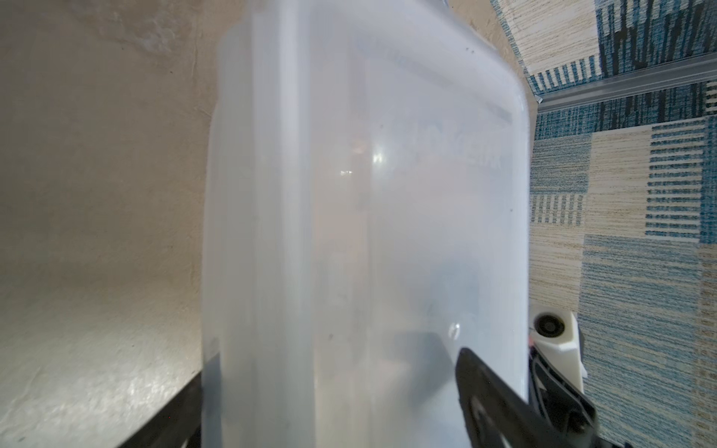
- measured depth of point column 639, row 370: 18.3 inches
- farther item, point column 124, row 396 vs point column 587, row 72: point column 587, row 72
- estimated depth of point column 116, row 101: 4.3 inches
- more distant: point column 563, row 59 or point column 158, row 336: point column 563, row 59
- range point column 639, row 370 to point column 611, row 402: 3.1 inches
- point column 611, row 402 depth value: 19.0 inches
